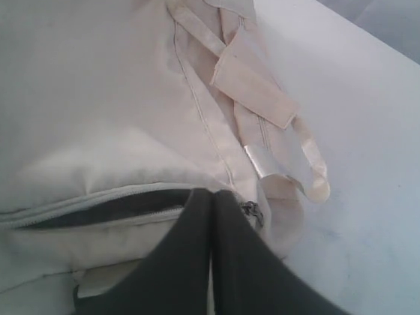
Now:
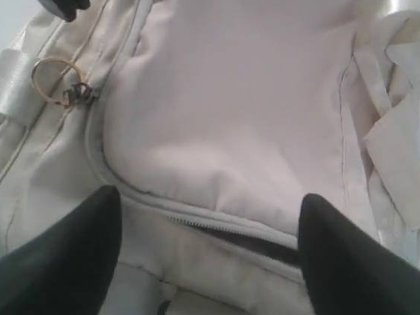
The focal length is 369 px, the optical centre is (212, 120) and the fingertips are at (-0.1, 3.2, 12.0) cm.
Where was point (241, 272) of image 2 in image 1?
[121, 237]
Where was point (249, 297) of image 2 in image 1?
[138, 249]
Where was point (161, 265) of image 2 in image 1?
[64, 263]
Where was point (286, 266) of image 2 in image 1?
[153, 214]
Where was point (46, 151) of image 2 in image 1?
out of view
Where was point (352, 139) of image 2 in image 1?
[201, 89]
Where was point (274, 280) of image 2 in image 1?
[148, 228]
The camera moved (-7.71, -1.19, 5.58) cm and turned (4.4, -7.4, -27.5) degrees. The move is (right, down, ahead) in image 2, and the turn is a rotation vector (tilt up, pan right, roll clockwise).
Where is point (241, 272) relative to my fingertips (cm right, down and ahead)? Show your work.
In image 1: (121, 237)
Lens distortion: small
Corrected for the turn = (121, 237) rotated by (-4.4, 7.4, 27.5) degrees = (118, 219)
Shift in x = 118 - 241 = -123 px
Pixels from centre = 118 - 212 = -94 px
Depth = (focal length * move right - pixels from centre * move ahead) / shift = (369 * (-7.71) - (-94) * 5.58) / (-123) = (-2844.99 - (-524.52)) / (-123) = -2320.47 / (-123) = 18.9 cm
Right of the camera = (x - centre x) * depth / focal length = (241 - 212) * 18.9 / 369 = 1.5 cm
Down from the camera = (y - centre y) * depth / focal length = (272 - 120) * 18.9 / 369 = 7.8 cm
From the fingertips = (right, down, depth) - fingertips = (1.5, 7.8, 18.9) - (-0.1, 3.2, 12.0) = (1.6, 4.6, 6.9) cm
Between the fingers? no
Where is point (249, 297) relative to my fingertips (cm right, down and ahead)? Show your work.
In image 1: (138, 249)
Lens distortion: small
Corrected for the turn = (138, 249) rotated by (-4.4, 7.4, 27.5) degrees = (126, 238)
Shift in x = 126 - 249 = -123 px
Pixels from centre = 126 - 212 = -86 px
Depth = (focal length * move right - pixels from centre * move ahead) / shift = (369 * (-7.71) - (-86) * 5.58) / (-123) = (-2844.99 - (-479.88)) / (-123) = -2365.11 / (-123) = 19.2 cm
Right of the camera = (x - centre x) * depth / focal length = (249 - 212) * 19.2 / 369 = 1.9 cm
Down from the camera = (y - centre y) * depth / focal length = (297 - 120) * 19.2 / 369 = 9.2 cm
From the fingertips = (right, down, depth) - fingertips = (1.9, 9.2, 19.2) - (-0.1, 3.2, 12.0) = (2.0, 6.0, 7.2) cm
Between the fingers? no
